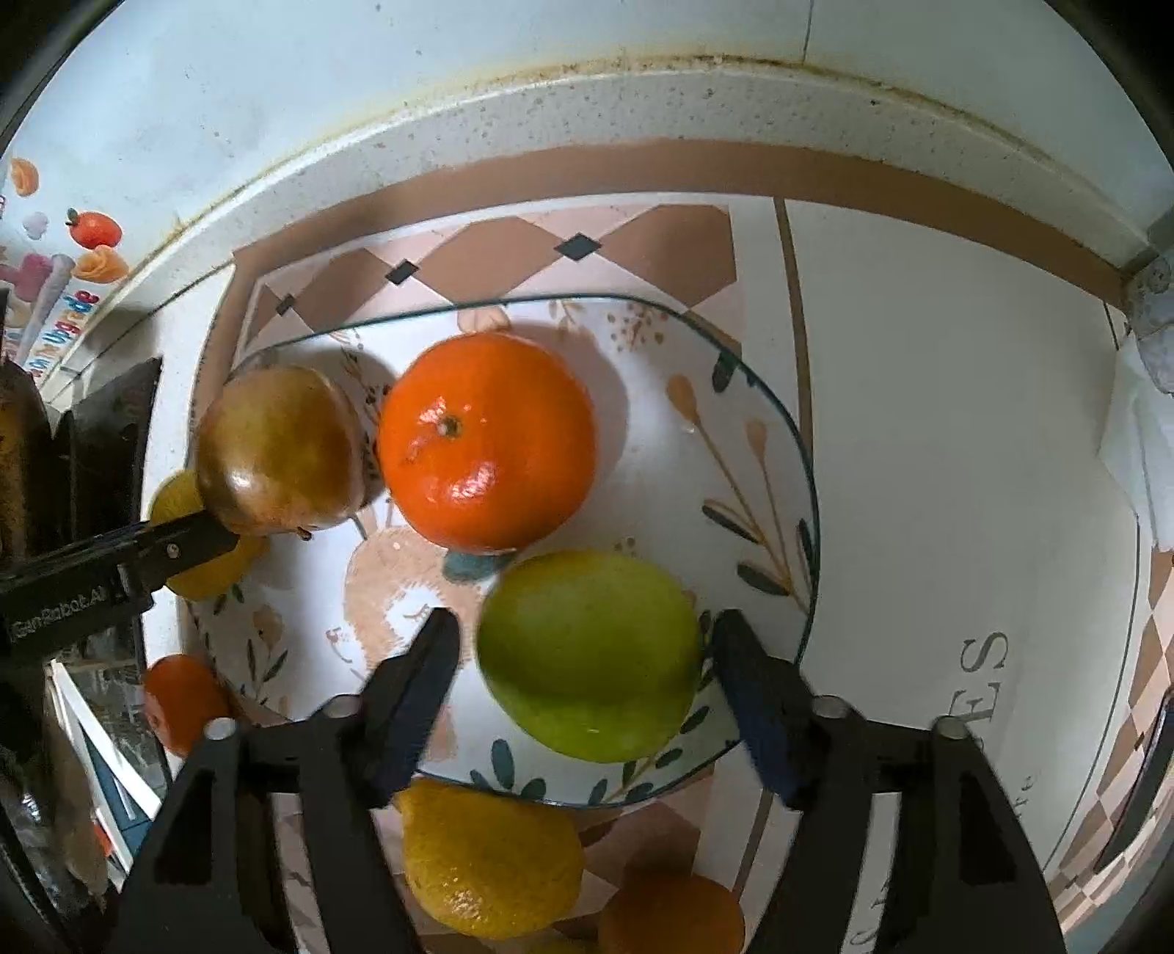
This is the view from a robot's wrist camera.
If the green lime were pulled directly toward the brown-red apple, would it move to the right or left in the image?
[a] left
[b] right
a
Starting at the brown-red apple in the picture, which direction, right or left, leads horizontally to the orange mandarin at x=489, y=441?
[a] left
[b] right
b
